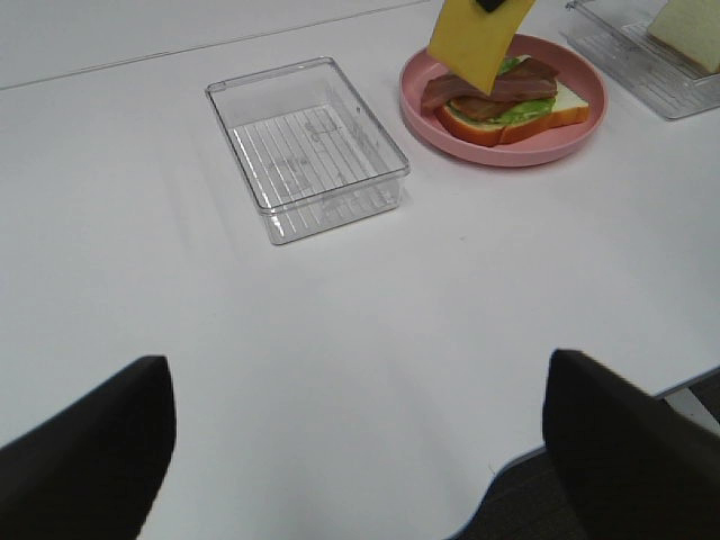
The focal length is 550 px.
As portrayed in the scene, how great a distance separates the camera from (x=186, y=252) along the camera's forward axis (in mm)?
469

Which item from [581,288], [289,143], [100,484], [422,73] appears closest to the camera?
[100,484]

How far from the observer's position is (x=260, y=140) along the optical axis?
1.857 ft

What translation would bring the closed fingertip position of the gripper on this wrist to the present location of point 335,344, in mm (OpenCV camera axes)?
(-17, 42, 290)

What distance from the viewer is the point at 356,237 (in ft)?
1.572

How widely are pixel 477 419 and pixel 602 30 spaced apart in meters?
0.487

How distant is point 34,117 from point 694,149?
67.6cm

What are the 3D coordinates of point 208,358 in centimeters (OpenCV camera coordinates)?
(-10.8, 8.2, 40.3)

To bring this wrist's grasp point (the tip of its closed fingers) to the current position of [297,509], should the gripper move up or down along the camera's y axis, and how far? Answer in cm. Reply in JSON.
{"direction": "down", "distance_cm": 12.7}

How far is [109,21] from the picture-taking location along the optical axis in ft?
2.360

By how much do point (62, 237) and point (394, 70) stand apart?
0.393m

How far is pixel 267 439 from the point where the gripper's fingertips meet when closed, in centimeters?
26.8

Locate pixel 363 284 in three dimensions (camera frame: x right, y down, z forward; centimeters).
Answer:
(0.5, 3.1, 44.7)

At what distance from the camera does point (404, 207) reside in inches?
19.81

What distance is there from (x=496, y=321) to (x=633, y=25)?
19.53 inches

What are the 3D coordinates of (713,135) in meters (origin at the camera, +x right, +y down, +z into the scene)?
(0.361, -0.111, 0.569)

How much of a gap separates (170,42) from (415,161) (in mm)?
361

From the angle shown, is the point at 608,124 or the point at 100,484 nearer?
the point at 100,484

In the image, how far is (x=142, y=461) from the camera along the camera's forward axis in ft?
0.339

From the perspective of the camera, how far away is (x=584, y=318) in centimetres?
42.4

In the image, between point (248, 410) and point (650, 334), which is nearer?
point (248, 410)

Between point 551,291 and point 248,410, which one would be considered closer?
point 248,410

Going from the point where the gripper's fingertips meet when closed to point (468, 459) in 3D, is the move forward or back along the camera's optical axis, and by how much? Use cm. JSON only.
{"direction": "forward", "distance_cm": 23.5}

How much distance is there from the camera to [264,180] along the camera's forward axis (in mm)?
527

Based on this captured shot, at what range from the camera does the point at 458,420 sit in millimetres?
372

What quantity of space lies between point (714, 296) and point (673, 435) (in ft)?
1.389

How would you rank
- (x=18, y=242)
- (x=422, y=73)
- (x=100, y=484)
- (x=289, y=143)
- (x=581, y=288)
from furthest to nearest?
1. (x=422, y=73)
2. (x=289, y=143)
3. (x=18, y=242)
4. (x=581, y=288)
5. (x=100, y=484)
